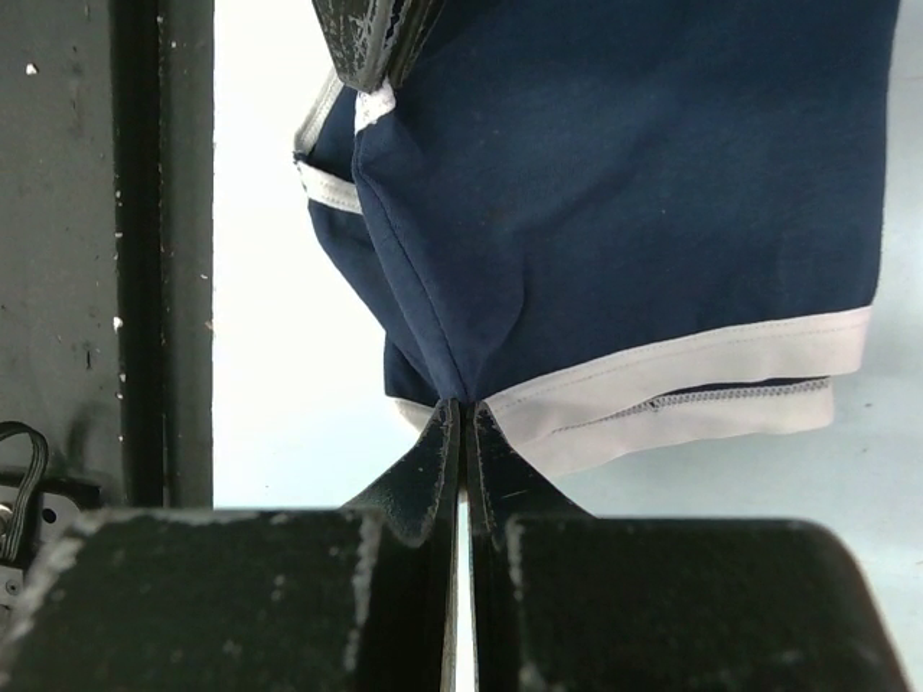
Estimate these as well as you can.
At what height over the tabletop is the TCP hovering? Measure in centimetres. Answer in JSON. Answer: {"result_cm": 4.2}
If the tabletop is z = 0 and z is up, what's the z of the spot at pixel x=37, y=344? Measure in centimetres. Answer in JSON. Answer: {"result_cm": 0.0}
